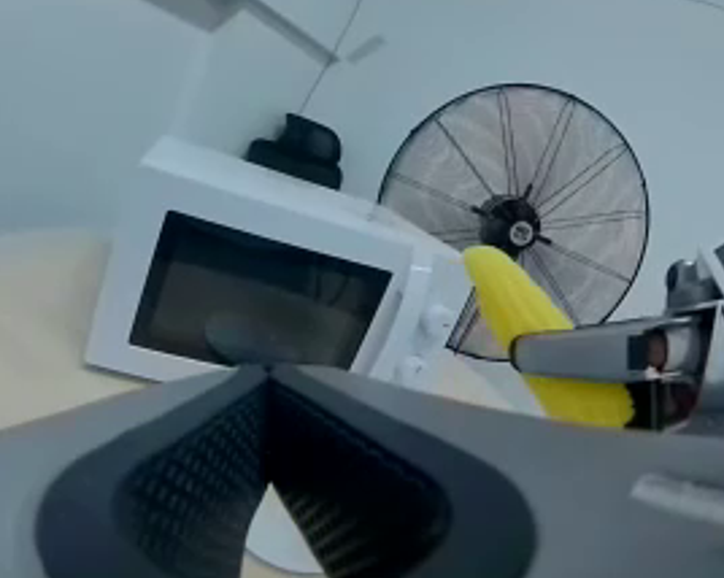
Quick one: depth of the point at column 14, row 290? Report lengths in mm. Just the number.
Answer: 439
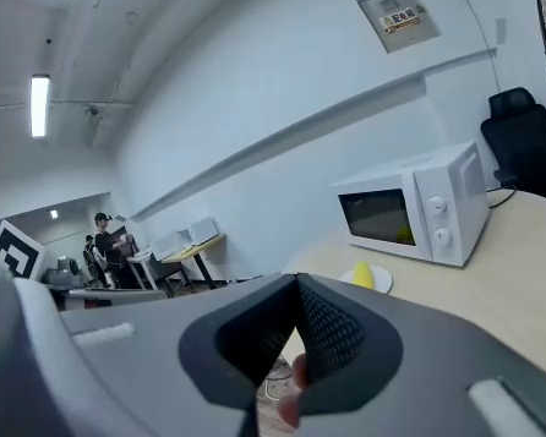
Quick one: depth of the point at column 224, row 261? Report lengths in mm. Just the number.
Answer: 2463
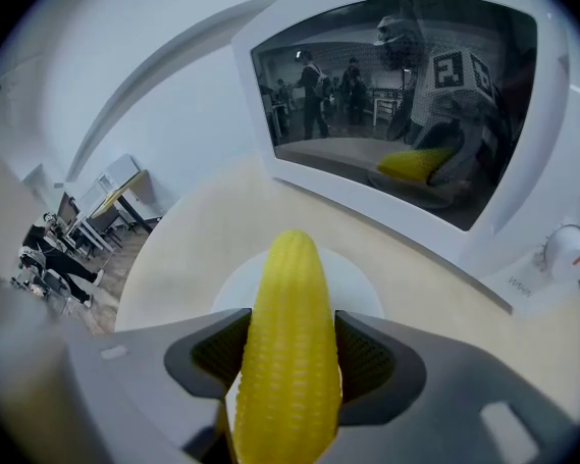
Quick one: depth of the point at column 280, row 142? Report lengths in mm. Just the number.
Answer: 218
